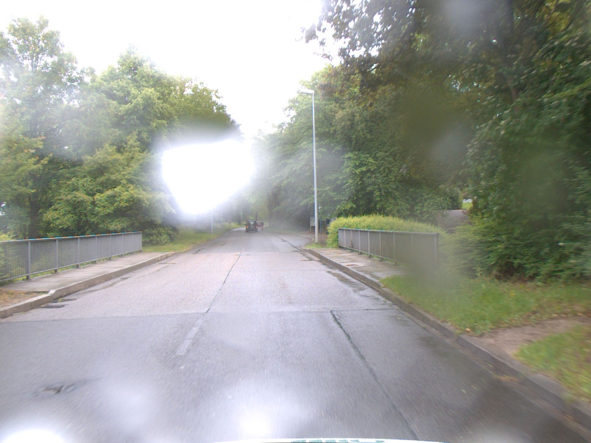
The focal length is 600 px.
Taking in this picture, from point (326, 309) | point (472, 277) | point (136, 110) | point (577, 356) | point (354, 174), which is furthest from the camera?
point (136, 110)

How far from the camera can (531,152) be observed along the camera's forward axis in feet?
32.8

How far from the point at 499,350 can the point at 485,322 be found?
3.94 feet

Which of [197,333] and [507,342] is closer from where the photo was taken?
[507,342]

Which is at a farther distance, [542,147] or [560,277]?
[560,277]

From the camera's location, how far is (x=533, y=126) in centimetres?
975

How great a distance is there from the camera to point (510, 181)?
37.2ft

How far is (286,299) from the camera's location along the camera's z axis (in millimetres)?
11893

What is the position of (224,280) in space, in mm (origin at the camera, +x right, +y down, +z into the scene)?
(-1890, 1499, 15998)

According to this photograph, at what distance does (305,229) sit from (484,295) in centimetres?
6768

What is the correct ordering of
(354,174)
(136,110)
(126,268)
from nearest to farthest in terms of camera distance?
1. (126,268)
2. (354,174)
3. (136,110)

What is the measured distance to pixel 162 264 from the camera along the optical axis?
23.6m

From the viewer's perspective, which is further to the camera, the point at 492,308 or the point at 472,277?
the point at 472,277

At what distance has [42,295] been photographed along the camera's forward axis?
13.0m

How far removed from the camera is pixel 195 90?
50550 mm

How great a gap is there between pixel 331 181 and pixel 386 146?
4316mm

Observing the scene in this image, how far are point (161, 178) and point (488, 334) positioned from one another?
94.1 ft

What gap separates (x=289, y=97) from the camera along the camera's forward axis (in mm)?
42526

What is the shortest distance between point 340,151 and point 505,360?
32.9m

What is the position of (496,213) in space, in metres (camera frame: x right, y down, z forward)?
(3.93, -0.15, 11.55)

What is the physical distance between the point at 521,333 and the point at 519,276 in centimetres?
436

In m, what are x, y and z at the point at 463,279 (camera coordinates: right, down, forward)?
(3.21, 1.06, 11.38)

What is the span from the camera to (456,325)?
8.38 meters
